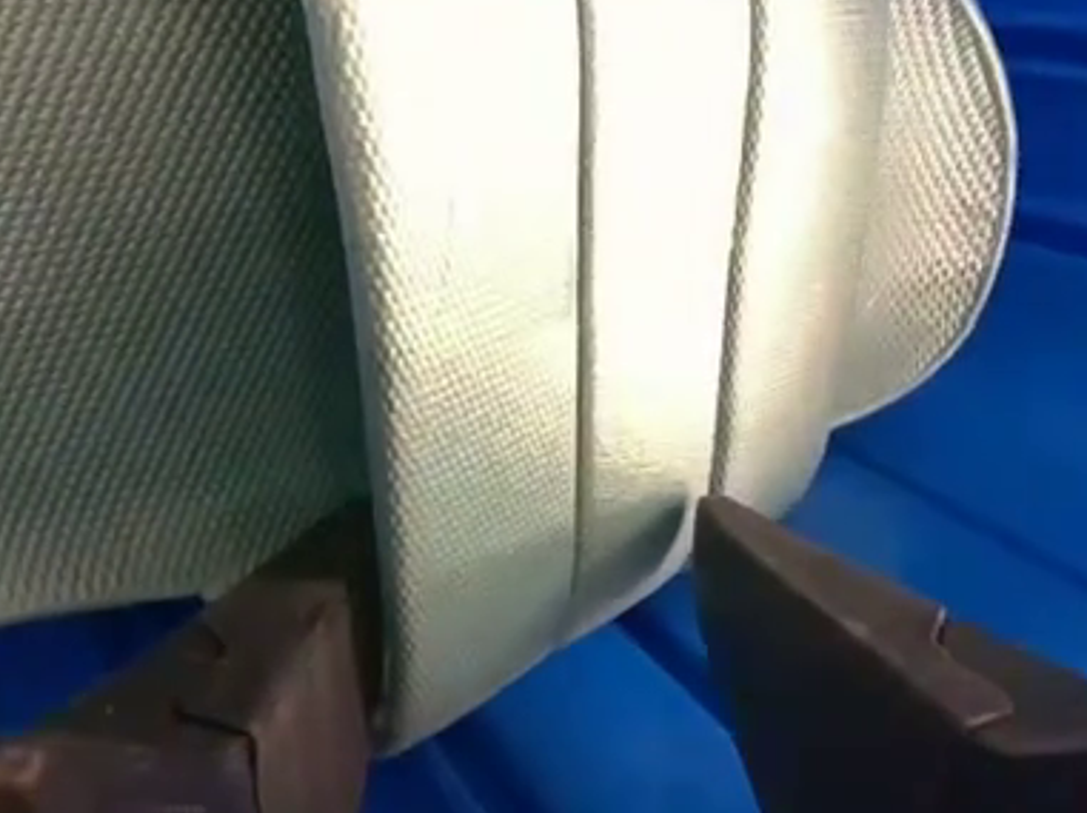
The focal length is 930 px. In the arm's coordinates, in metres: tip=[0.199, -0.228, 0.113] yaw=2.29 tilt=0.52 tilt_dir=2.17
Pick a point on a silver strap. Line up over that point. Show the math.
Silver strap: pixel (509, 243)
Spot straight below the gripper: (563, 532)
Error right in the image: about -0.009 m
Error up in the image: about 0.036 m
Image right, in the arm's axes = (cos(yaw), sin(yaw)) = (cos(2.29), sin(2.29)) = (-0.659, 0.752)
Image up, in the arm's axes = (-sin(yaw), cos(yaw)) = (-0.752, -0.659)
Move = error right * image right + error up * image up = -0.009 * (-0.659, 0.752) + 0.036 * (-0.752, -0.659) = (-0.021, -0.030) m
Goal = tip + move = (0.199, -0.228) + (-0.021, -0.030) = (0.178, -0.258) m
Distance to move = sqrt((-0.021)^2 + (-0.030)^2) = 0.037 m
Lined up to begin with (within 0.02 m)? 0.037 >= 0.02, so no
